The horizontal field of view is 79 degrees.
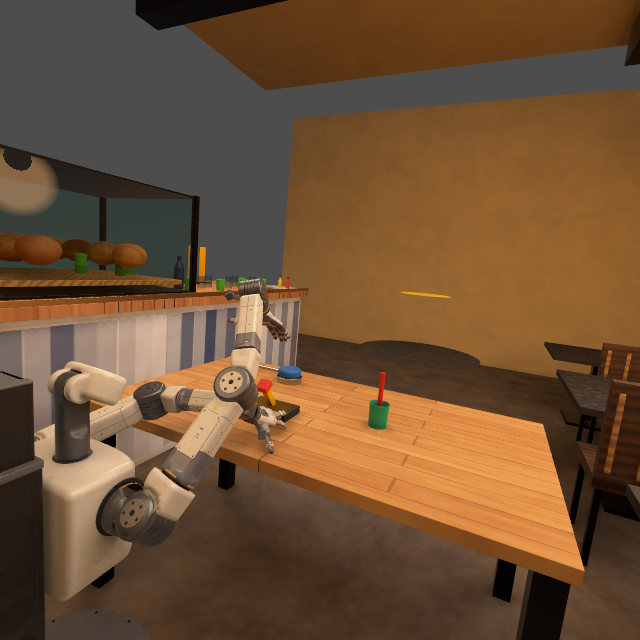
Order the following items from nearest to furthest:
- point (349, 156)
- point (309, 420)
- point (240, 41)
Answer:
point (309, 420) < point (240, 41) < point (349, 156)

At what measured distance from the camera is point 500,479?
1128mm

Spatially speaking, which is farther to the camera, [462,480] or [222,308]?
[222,308]

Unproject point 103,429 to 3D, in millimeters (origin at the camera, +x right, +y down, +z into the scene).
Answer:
(-628, 318, 1121)

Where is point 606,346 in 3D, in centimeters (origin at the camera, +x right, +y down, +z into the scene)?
(216.4, 20.0, 291.7)

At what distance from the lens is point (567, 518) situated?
3.175 ft

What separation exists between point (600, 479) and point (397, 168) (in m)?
5.612

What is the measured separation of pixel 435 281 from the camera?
628.6cm

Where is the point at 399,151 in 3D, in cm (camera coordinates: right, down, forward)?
(130.4, -276.4, 633.5)

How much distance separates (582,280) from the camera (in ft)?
17.838

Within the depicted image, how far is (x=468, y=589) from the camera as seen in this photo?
1.699 metres

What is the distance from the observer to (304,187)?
711.8cm

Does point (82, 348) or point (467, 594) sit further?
point (82, 348)

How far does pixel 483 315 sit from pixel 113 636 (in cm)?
592.3

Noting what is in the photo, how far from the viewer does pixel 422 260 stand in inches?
249.68

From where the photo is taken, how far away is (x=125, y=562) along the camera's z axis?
66.24 inches

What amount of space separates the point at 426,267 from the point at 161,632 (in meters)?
5.802

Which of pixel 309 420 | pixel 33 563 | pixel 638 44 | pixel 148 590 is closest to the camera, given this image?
pixel 33 563

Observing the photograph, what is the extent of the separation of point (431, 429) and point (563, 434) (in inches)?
112.81

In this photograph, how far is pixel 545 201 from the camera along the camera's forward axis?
5.537 meters

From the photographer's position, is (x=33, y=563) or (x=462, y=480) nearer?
(x=33, y=563)

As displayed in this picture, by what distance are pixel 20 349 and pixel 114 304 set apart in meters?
0.466

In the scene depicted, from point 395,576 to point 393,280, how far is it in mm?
5254
